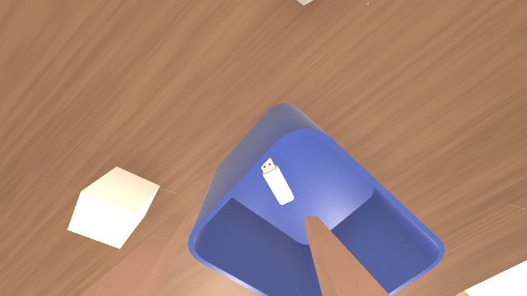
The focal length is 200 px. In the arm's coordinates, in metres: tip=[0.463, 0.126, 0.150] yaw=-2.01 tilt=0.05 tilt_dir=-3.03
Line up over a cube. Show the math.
Cube: at (113, 207)
Where the gripper would land: (250, 157)
Error right in the picture ≈ -0.107 m
Error up in the picture ≈ -0.025 m
Picture right, in the arm's axes = (cos(yaw), sin(yaw)) = (cos(-2.01), sin(-2.01)) = (-0.425, -0.905)
Picture up, in the arm's axes = (-sin(yaw), cos(yaw)) = (0.905, -0.425)
Move = error right × picture right + error up × picture up = -0.107 × (-0.425, -0.905) + (-0.025) × (0.905, -0.425) = (0.023, 0.107) m
Target = tip + move = (0.463, 0.126) + (0.023, 0.107) = (0.486, 0.233) m
Length of the move = √(0.023² + 0.107²) = 0.109 m
Already lined up (within 0.02 m)? 0.109 ≥ 0.02, so no
